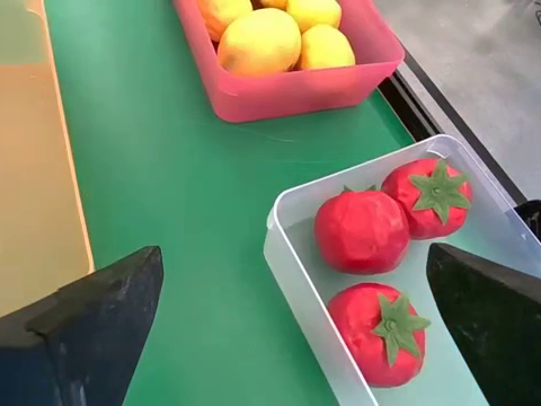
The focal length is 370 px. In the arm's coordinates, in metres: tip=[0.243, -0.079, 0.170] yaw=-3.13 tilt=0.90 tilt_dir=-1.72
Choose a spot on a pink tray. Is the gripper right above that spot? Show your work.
Pink tray: pixel (283, 78)
Going straight down, the gripper lands at: (222, 348)
Gap right in the picture: about 0.033 m
Gap up in the picture: about 0.202 m
Picture right, in the arm's axes = (cos(yaw), sin(yaw)) = (cos(-3.13), sin(-3.13)) = (-1.000, -0.012)
Picture up, in the arm's axes = (-sin(yaw), cos(yaw)) = (0.012, -1.000)
Move = gap right * picture right + gap up * picture up = 0.033 * (-1.000, -0.012) + 0.202 * (0.012, -1.000) = (-0.031, -0.202) m
Goal = tip + move = (0.243, -0.079) + (-0.031, -0.202) = (0.212, -0.281) m
Length of the move = sqrt((-0.031)^2 + (-0.202)^2) = 0.204 m
Lined up (within 0.02 m)? 0.204 >= 0.02, so no
